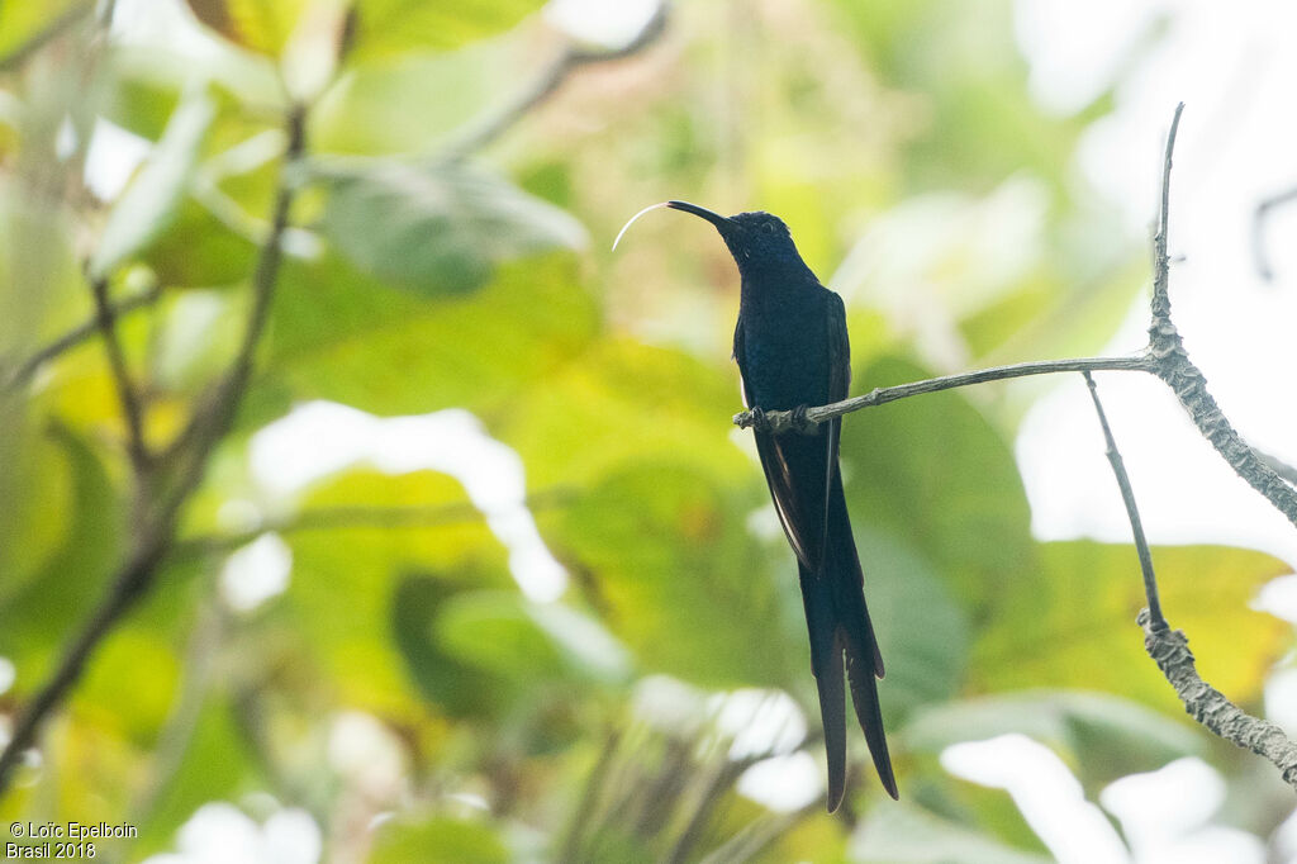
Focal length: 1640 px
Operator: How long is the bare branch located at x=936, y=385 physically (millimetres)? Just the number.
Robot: 89
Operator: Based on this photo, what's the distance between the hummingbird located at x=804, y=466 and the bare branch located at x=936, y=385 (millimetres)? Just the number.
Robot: 79
